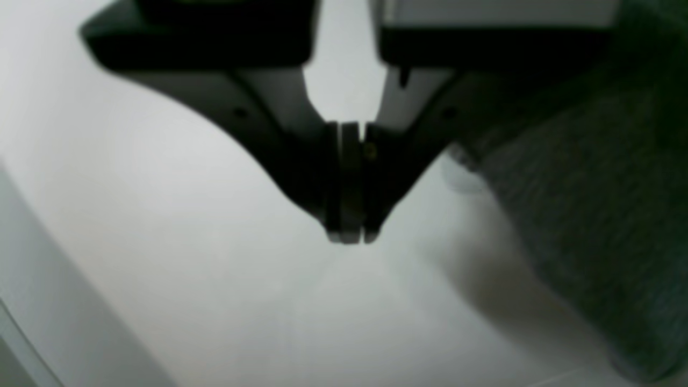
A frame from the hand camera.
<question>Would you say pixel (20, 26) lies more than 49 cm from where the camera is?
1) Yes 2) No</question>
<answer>2</answer>
